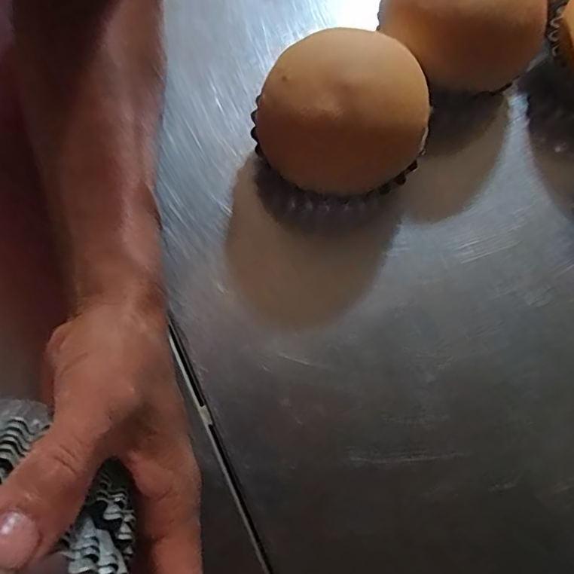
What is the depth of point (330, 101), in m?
0.252
